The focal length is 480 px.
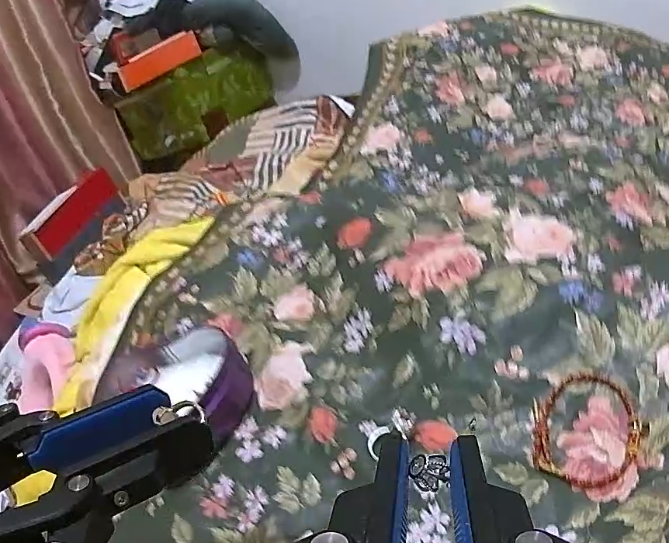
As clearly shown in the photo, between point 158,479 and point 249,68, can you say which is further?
point 249,68

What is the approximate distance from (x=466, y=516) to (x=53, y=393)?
0.671m

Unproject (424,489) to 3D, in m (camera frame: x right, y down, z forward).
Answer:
(0.042, 0.106, 0.215)

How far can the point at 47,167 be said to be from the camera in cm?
158.8

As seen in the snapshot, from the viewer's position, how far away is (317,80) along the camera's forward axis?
5.827ft

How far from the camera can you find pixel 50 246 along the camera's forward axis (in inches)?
42.20

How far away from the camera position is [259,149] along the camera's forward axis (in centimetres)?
114.2

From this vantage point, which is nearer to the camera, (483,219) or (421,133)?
(483,219)

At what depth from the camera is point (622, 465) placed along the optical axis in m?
0.187

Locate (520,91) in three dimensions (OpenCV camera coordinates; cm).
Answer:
(26.0, -27.4, 63.5)

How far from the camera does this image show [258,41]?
1607mm

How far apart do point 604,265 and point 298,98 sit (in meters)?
1.775

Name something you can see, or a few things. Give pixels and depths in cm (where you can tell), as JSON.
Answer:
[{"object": "small silver ring", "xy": [375, 437]}, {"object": "small dark ornament", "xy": [427, 468], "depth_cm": 22.5}, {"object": "box", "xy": [229, 391], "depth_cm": 27.3}, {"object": "floral bedspread", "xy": [591, 254], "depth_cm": 28.2}]

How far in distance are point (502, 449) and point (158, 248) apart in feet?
1.545

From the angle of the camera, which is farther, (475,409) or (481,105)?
(481,105)

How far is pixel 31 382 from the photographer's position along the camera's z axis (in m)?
0.651

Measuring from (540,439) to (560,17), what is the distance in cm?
77.6

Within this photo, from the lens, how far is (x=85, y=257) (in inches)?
35.49
